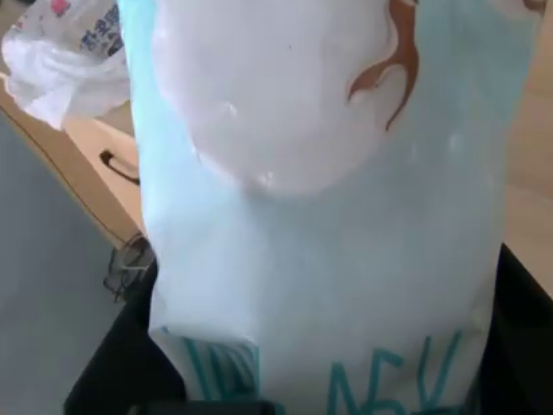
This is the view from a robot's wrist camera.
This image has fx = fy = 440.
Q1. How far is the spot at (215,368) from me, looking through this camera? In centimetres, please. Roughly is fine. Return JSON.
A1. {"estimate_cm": 8}

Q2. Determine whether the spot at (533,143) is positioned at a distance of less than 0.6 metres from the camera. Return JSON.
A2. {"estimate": true}

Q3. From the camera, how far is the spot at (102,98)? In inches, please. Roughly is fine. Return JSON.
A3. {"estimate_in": 21}

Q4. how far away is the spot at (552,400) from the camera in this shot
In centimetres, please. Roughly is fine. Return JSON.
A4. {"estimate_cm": 6}

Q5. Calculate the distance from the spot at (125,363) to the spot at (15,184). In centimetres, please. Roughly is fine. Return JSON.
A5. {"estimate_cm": 246}

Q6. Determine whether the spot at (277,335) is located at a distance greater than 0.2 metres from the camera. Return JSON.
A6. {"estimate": false}

